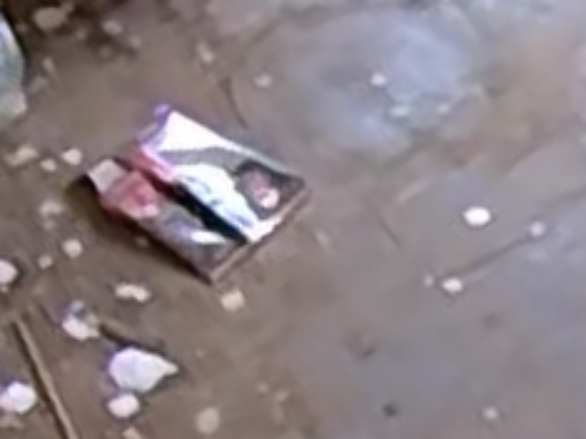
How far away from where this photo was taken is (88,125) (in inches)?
38.58

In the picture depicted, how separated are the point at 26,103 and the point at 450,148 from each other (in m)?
0.22

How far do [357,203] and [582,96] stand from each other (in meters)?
0.14

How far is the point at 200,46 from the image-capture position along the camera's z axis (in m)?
1.04

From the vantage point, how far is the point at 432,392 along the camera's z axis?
0.87 m

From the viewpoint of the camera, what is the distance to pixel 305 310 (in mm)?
905

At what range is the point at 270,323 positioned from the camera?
2.946 feet

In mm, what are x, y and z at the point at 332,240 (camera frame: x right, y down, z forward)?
(20, 11, 943)

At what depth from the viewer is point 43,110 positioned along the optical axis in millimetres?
975

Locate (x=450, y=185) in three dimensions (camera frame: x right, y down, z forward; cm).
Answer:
(8.0, -1.7, 97.9)

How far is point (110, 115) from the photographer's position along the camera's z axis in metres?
0.99

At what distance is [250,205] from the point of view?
3.115ft

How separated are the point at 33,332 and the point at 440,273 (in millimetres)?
201

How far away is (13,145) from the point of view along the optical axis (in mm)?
960

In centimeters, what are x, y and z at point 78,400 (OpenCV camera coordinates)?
(-9.8, 8.2, 85.2)
